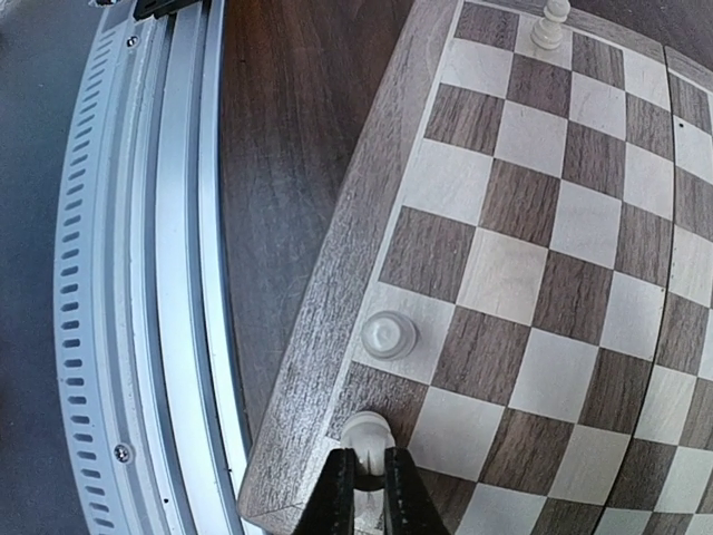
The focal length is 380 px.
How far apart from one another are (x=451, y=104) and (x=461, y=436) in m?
0.133

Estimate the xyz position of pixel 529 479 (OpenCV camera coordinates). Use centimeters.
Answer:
(6.3, 8.0, 11.6)

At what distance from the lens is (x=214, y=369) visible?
0.164 metres

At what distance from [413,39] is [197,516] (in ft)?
0.850

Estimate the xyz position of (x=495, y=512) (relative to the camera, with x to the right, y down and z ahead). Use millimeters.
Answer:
(50, 93, 115)

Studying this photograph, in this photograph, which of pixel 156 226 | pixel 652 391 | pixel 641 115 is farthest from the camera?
pixel 156 226

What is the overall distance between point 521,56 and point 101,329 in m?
0.259

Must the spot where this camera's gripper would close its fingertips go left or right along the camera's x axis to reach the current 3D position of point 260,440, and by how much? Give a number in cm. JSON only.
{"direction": "left", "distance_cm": 4.1}

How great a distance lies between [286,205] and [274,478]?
12.1cm

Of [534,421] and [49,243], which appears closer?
[534,421]

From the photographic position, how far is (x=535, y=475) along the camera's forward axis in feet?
0.381

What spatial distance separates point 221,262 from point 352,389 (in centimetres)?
9.0

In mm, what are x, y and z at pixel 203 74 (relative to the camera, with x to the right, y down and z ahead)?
(-99, -119, 202)

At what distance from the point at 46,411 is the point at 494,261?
269mm

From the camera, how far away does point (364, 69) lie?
0.186m

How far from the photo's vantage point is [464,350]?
5.10 inches

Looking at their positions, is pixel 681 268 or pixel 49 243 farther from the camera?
pixel 49 243

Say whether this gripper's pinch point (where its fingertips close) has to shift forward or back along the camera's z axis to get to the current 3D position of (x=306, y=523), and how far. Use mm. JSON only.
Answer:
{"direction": "back", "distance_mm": 32}

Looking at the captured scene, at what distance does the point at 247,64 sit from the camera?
0.648 ft

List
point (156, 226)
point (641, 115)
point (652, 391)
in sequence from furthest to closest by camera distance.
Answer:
1. point (156, 226)
2. point (641, 115)
3. point (652, 391)

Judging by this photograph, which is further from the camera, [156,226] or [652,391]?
[156,226]

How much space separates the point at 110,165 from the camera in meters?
0.194

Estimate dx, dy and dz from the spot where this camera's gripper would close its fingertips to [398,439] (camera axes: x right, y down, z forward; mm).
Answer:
(12, 9, 34)

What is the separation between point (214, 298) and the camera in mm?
171

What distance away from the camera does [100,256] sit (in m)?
0.182

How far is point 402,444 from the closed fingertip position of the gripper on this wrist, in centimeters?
3.7

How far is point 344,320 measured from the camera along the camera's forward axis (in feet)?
0.451
